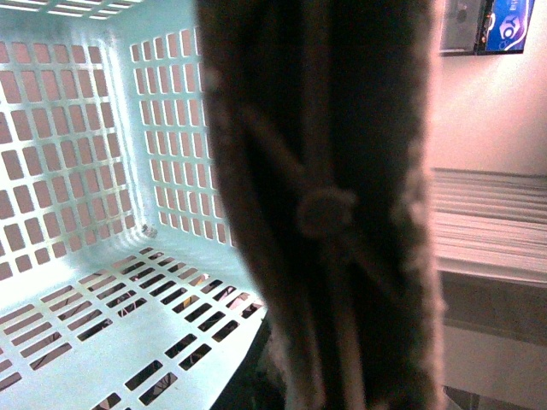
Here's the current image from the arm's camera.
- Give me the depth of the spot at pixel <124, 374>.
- About 0.216 metres.
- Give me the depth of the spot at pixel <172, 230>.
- About 0.336 metres.
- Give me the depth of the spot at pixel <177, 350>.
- About 0.233 metres.
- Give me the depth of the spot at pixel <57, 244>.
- About 0.291 metres.
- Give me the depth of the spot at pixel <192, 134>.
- About 0.278 metres.
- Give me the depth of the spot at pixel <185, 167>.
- About 0.293 metres.
